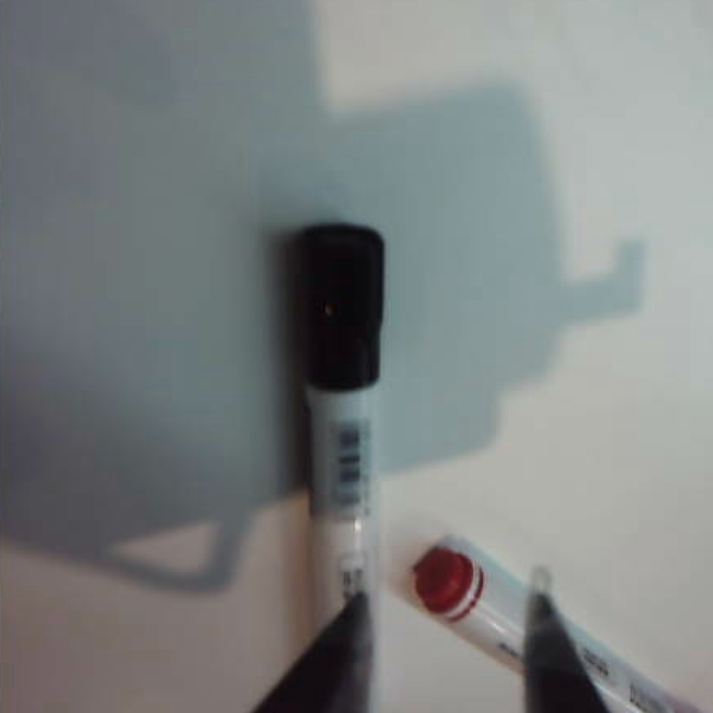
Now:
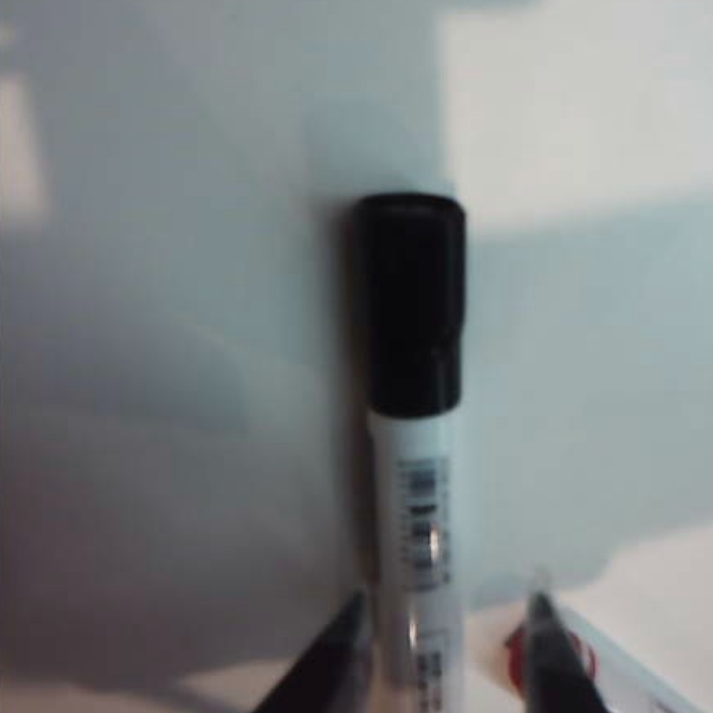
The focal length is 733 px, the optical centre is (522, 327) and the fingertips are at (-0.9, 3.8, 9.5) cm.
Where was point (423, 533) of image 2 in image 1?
[349, 478]
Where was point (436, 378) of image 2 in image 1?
[360, 362]
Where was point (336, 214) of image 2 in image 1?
[281, 240]
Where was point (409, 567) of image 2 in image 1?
[337, 504]
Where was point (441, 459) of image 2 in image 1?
[364, 420]
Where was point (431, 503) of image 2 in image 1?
[356, 454]
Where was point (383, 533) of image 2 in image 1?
[317, 478]
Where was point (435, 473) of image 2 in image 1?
[359, 432]
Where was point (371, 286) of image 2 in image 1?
[312, 294]
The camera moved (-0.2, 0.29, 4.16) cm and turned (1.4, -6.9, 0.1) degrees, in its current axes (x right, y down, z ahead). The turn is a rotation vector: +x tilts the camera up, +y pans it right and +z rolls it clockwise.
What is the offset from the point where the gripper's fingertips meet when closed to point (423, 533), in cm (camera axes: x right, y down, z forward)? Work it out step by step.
In image 1: (349, 478)
Lens distortion: small
With the camera's turn undone = (349, 478) rotated by (-1.4, 6.9, -0.1) degrees = (440, 494)
Disparity in y = 494 - 533 = -39 px
Pixels from centre = 494 - 327 = 167 px
Depth = (focal length * move down - pixels from centre * move ahead) / disparity = (733 * 0.29 - 167 * 4.16) / (-39) = (212.57 - 694.72) / (-39) = -482.15 / (-39) = 12.4 cm
Right of the camera = (x - centre x) * depth / focal length = (423 - 522) * 12.4 / 733 = -1.7 cm
Down from the camera = (y - centre y) * depth / focal length = (533 - 327) * 12.4 / 733 = 3.5 cm
Offset = (right, down, depth) - fingertips = (-1.7, 3.5, 12.4) - (-0.9, 3.8, 9.5) = (-0.8, -0.3, 2.9) cm
Between the fingers? no
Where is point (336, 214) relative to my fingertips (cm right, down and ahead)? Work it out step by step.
In image 1: (281, 240)
Lens distortion: small
With the camera's turn undone = (281, 240) rotated by (-1.4, 6.9, -0.1) degrees = (376, 261)
Disparity in y = 261 - 214 = 47 px
Pixels from centre = 261 - 327 = -66 px
Depth = (focal length * move down - pixels from centre * move ahead) / disparity = (733 * 0.29 - (-66) * 4.16) / 47 = (212.57 - (-274.56)) / 47 = 487.13 / 47 = 10.4 cm
Right of the camera = (x - centre x) * depth / focal length = (336 - 522) * 10.4 / 733 = -2.6 cm
Down from the camera = (y - centre y) * depth / focal length = (214 - 327) * 10.4 / 733 = -1.6 cm
Offset = (right, down, depth) - fingertips = (-2.6, -1.6, 10.4) - (-0.9, 3.8, 9.5) = (-1.7, -5.4, 0.9) cm
Between the fingers? no
